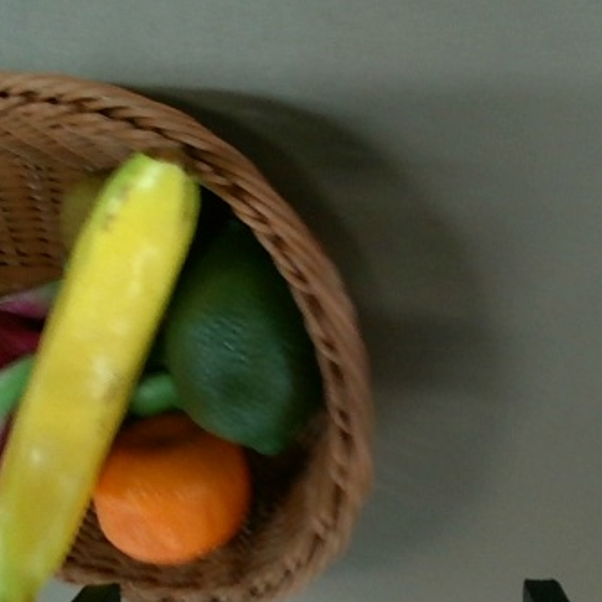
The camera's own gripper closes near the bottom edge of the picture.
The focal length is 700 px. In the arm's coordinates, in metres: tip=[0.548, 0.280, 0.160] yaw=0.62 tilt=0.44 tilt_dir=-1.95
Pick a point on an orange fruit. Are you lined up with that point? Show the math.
Orange fruit: at (175, 487)
Where the gripper would land: (475, 359)
Error right in the picture ~ -0.113 m
Error up in the picture ~ -0.047 m
Picture right, in the arm's axes = (cos(yaw), sin(yaw)) = (cos(0.62), sin(0.62)) = (0.814, 0.581)
Picture up, in the arm's axes = (-sin(yaw), cos(yaw)) = (-0.581, 0.814)
Move = error right * picture right + error up * picture up = -0.113 * (0.814, 0.581) + (-0.047) * (-0.581, 0.814) = (-0.065, -0.104) m
New position = tip + move = (0.548, 0.280) + (-0.065, -0.104) = (0.483, 0.176) m
Length of the move = sqrt((-0.065)**2 + (-0.104)**2) = 0.123 m
Lined up (within 0.02 m)? 0.123 >= 0.02, so no
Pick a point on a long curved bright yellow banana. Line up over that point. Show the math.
Long curved bright yellow banana: at (135, 239)
Where the gripper would land: (475, 359)
Error right in the picture ~ -0.098 m
Error up in the picture ~ 0.065 m
Picture right, in the arm's axes = (cos(yaw), sin(yaw)) = (cos(0.62), sin(0.62)) = (0.814, 0.581)
Picture up, in the arm's axes = (-sin(yaw), cos(yaw)) = (-0.581, 0.814)
Move = error right * picture right + error up * picture up = -0.098 * (0.814, 0.581) + 0.065 * (-0.581, 0.814) = (-0.118, -0.004) m
New position = tip + move = (0.548, 0.280) + (-0.118, -0.004) = (0.430, 0.276) m
Length of the move = sqrt((-0.118)**2 + (-0.004)**2) = 0.118 m
Lined up to begin with (within 0.02 m)? 0.118 >= 0.02, so no
